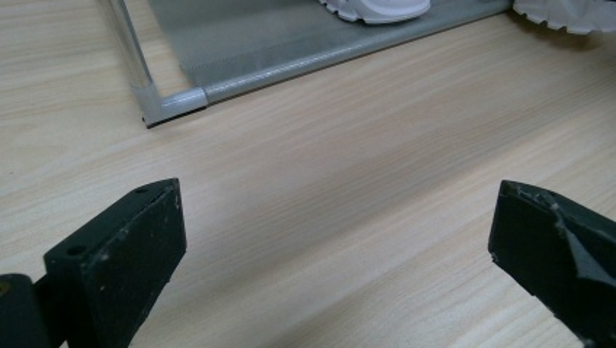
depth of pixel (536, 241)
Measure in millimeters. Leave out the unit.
75

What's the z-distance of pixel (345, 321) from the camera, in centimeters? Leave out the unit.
14.0

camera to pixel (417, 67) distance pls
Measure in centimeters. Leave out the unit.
23.0

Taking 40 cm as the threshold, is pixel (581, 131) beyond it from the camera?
Nope

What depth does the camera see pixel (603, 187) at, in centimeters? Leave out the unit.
19.5

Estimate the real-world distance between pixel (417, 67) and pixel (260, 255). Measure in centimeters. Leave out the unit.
17.5

